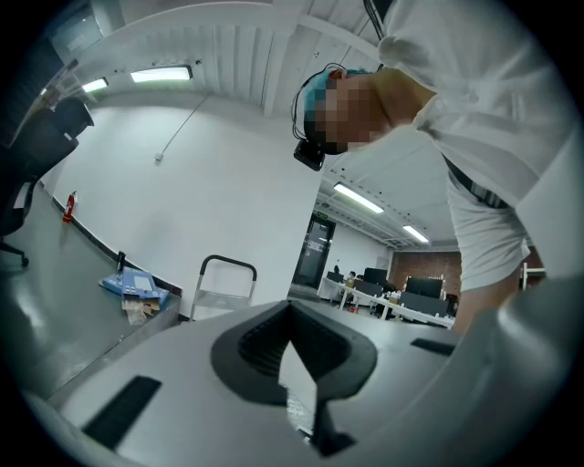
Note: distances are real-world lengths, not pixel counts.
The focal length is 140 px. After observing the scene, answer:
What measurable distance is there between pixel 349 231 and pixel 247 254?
14.193 ft

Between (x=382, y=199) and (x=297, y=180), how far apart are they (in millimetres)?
2358

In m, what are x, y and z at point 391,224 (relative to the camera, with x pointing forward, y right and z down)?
(3.785, 3.134, -0.287)

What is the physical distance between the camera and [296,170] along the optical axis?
1.52 meters

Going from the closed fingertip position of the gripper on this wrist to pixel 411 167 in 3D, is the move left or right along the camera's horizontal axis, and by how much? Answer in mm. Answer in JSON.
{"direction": "right", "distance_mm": 1854}

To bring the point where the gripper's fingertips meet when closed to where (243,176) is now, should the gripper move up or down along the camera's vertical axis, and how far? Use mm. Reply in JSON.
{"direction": "up", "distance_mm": 654}

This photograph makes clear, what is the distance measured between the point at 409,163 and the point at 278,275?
2437 millimetres

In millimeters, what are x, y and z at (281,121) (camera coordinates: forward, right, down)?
(1520, -142, -1483)

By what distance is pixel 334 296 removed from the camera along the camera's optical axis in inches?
164.04

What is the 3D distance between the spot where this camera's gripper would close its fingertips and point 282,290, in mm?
1377

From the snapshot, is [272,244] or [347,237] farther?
[347,237]

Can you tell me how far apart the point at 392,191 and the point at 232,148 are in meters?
2.92

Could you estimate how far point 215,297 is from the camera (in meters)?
1.01

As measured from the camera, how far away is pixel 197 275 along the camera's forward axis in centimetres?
113.7

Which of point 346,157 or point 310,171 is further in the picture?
point 346,157

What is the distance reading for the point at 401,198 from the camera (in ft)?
8.02

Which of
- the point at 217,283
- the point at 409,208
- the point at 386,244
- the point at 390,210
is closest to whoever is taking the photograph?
the point at 217,283

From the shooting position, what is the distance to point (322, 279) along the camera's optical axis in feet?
14.04

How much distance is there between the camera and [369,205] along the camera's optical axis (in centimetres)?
243.0

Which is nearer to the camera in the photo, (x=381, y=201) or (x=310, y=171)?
(x=310, y=171)

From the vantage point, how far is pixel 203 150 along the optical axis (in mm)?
1214

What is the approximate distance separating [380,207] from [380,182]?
1.569 feet

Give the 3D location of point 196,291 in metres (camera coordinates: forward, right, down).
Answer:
(0.919, -0.758, 0.458)

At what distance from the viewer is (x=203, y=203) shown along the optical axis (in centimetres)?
119.9

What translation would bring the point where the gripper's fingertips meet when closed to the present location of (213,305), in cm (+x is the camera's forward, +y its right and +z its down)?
(88.1, -67.4, 54.7)

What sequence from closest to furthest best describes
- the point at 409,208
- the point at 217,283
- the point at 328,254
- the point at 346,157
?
the point at 217,283, the point at 346,157, the point at 409,208, the point at 328,254

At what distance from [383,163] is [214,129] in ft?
8.01
